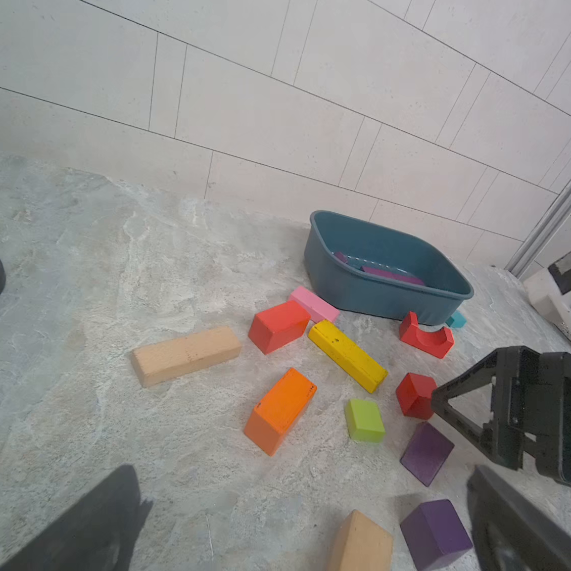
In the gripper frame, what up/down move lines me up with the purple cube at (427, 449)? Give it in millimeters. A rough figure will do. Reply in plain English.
Go 191mm down.
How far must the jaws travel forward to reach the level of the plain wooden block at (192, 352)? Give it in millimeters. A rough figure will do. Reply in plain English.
179mm from the fingertips.
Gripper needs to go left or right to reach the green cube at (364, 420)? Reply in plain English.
Right for the green cube at (364, 420).
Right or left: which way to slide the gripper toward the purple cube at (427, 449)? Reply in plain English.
Right, that's it.
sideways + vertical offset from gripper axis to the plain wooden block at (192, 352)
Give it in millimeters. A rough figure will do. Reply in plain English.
Move 102mm to the left and 103mm down.
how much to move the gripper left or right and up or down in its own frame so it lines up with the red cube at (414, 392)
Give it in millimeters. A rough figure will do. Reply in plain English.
The in-plane displacement from the gripper axis to the red cube at (414, 392) amounts to 111mm to the right and 170mm down.
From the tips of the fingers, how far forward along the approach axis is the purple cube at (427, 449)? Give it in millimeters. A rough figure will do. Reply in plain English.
Roughly 154mm.
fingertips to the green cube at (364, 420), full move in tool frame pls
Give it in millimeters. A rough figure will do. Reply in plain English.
The gripper should go 52mm to the right, 163mm down and 162mm forward.
